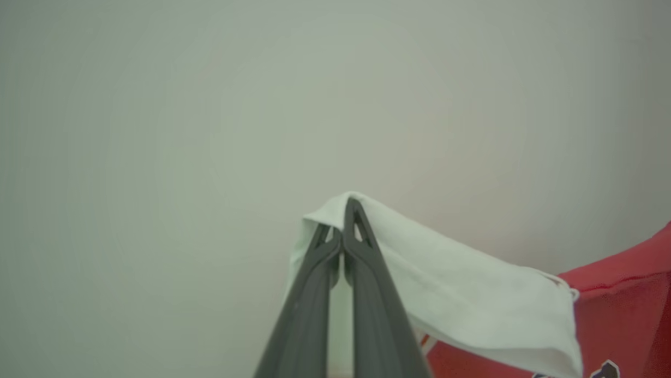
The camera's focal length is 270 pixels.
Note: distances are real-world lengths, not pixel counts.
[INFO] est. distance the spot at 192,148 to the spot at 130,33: 120 mm
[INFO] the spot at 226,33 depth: 258 mm
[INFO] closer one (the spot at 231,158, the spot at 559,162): the spot at 231,158
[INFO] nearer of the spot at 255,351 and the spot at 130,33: the spot at 130,33
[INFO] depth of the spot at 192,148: 252 mm
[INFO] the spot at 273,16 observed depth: 267 mm
